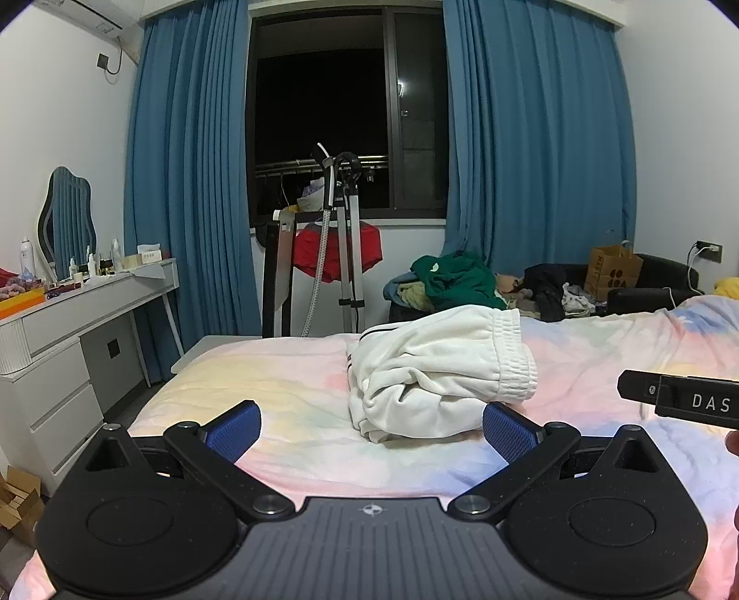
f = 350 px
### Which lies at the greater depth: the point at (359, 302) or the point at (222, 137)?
point at (222, 137)

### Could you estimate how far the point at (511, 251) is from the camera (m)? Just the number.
1.81

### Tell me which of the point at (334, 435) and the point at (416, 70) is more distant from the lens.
point at (416, 70)

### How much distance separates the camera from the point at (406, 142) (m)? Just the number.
1.83

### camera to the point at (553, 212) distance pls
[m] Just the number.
1.72

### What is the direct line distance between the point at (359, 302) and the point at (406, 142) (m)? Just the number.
1.12

